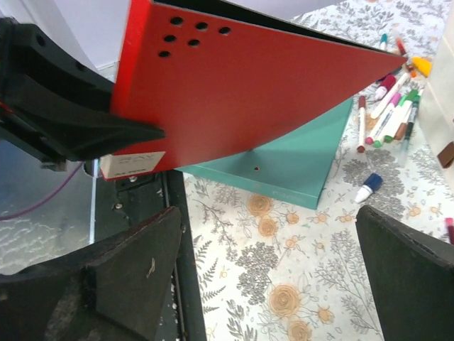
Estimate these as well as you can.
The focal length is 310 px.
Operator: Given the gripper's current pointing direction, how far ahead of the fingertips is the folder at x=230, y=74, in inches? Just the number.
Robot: 5.5
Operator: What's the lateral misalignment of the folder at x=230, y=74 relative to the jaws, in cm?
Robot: 3.1 left
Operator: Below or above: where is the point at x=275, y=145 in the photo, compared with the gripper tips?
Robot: above
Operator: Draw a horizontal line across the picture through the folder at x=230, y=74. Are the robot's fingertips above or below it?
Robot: below
